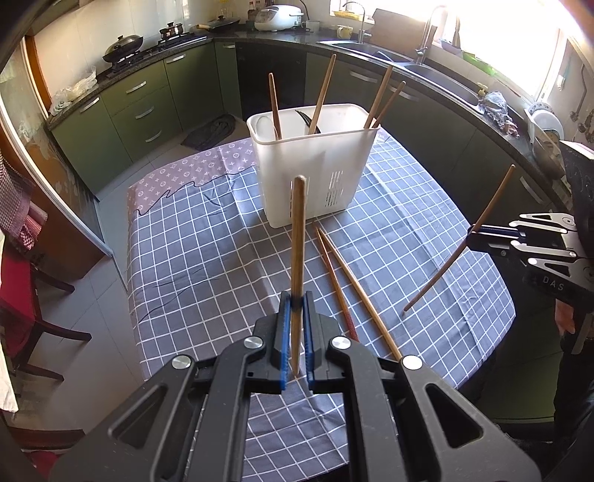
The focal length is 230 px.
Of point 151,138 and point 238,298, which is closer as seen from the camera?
point 238,298

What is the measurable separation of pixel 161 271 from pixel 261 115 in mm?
255

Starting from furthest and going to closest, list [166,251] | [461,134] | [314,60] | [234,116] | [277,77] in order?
[234,116] > [277,77] > [314,60] > [461,134] > [166,251]

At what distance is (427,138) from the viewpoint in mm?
709

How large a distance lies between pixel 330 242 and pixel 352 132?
0.522 ft

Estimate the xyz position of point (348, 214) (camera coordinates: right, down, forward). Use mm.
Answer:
(85, -44, 354)

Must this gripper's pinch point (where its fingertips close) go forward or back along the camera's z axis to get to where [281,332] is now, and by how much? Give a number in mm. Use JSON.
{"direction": "back", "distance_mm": 43}

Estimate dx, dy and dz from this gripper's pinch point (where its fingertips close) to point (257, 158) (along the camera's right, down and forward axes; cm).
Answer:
(-4.0, -12.6, 10.2)

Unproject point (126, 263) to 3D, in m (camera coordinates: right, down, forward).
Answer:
(-0.962, 0.120, 1.041)

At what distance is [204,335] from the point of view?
256 mm

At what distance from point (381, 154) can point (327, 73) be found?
29.7cm

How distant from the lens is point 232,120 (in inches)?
65.53

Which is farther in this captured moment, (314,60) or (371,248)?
(314,60)

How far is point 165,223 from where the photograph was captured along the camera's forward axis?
13.29 inches

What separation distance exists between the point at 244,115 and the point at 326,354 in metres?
1.81

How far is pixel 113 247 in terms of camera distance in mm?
1086

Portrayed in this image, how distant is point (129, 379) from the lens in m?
0.75

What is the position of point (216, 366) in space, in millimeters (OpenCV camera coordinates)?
(-26, 42, 65)

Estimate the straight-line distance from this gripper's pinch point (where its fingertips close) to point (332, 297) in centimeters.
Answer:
16.8

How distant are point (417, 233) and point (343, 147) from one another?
20.5 cm

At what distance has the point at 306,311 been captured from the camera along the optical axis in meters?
0.10

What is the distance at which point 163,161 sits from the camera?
145.1 centimetres

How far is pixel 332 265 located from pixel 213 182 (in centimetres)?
25.3

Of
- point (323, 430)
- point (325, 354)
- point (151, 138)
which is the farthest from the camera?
point (151, 138)

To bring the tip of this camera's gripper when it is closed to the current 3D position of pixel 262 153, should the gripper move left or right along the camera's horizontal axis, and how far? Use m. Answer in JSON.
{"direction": "left", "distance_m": 0.032}

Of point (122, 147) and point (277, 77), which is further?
point (122, 147)

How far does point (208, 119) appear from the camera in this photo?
1610 mm
